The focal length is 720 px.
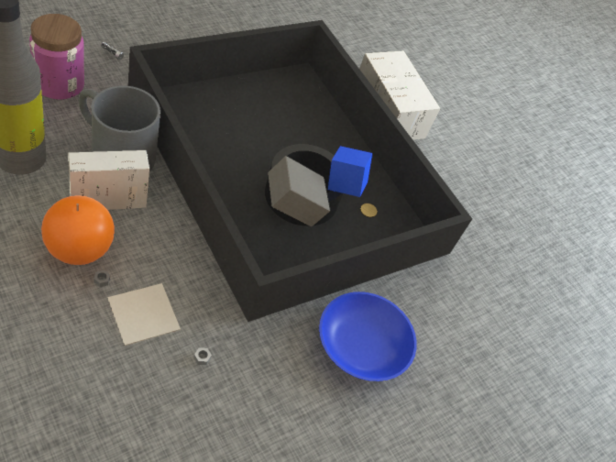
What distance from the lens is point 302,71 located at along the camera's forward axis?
3.658 feet

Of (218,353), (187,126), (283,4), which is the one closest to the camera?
(218,353)

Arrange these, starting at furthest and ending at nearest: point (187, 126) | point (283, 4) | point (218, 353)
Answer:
point (283, 4), point (187, 126), point (218, 353)

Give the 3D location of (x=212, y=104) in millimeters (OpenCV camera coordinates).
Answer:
(-137, -181, 1026)

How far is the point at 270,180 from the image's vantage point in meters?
0.853

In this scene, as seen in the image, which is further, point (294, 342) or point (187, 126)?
point (187, 126)

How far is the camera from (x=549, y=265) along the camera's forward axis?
98.9 cm

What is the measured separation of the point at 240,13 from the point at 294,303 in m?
0.558

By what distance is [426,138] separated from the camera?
1091 millimetres

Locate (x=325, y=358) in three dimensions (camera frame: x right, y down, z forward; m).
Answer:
(0.020, 0.145, 0.819)

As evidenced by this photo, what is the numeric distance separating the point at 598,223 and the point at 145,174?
657 mm

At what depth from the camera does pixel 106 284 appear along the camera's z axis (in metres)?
0.810

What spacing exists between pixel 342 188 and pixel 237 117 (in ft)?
0.723

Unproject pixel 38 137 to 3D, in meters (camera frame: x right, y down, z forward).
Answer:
(-0.320, -0.110, 0.851)

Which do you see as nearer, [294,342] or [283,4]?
[294,342]

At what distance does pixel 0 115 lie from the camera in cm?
80.1

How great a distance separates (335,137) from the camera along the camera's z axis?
3.416ft

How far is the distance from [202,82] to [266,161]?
16.9 centimetres

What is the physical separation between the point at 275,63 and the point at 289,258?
0.357m

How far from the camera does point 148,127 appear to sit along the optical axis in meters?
0.858

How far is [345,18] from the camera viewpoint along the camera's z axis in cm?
123.2

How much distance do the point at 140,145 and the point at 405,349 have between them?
0.399 metres

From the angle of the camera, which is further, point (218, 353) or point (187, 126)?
point (187, 126)
